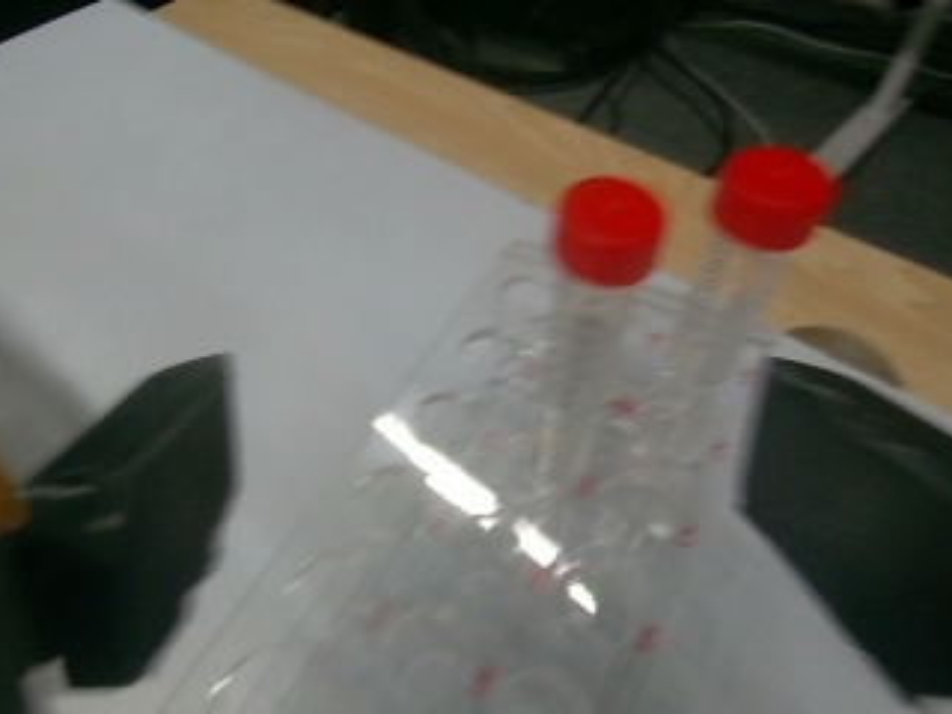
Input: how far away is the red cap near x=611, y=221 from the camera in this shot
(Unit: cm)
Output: About 11.7 cm from the camera.
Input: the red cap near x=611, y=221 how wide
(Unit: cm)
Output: Best guess: 1.8 cm.
